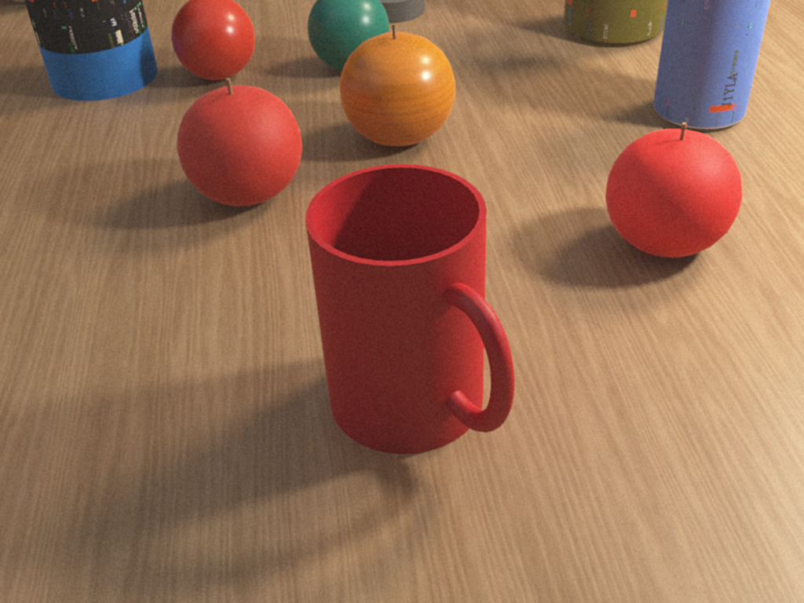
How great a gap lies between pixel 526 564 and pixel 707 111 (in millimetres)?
389

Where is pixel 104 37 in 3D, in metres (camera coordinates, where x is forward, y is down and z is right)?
(0.704, -0.205, -0.231)

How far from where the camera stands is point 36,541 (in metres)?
0.400

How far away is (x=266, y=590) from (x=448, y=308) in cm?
13.9

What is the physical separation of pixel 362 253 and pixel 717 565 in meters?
0.210

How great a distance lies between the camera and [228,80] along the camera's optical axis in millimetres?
560

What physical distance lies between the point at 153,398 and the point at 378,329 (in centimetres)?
15.0

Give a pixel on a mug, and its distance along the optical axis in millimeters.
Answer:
[407,308], 373 millimeters

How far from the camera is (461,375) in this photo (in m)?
0.411

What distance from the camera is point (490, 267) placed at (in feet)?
1.767

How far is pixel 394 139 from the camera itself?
0.626m

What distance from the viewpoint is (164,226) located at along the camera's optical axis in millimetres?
587

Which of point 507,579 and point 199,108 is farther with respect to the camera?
point 199,108

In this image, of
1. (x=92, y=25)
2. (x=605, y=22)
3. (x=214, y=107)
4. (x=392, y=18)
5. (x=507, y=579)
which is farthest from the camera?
(x=392, y=18)

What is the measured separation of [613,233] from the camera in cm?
55.9

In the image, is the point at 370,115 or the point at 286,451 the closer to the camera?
the point at 286,451

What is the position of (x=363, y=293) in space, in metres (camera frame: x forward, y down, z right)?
(0.371, -0.003, -0.016)

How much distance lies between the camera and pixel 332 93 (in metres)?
0.723
